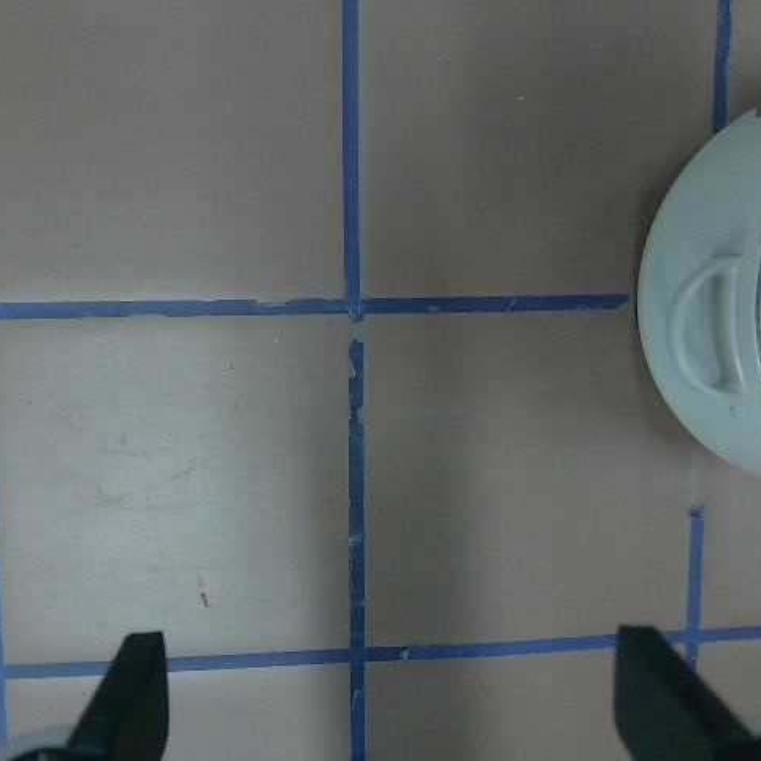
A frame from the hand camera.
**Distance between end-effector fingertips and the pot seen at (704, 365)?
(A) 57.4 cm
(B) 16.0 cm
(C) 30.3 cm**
(C) 30.3 cm

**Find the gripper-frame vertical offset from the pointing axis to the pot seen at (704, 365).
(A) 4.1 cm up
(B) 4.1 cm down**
(A) 4.1 cm up

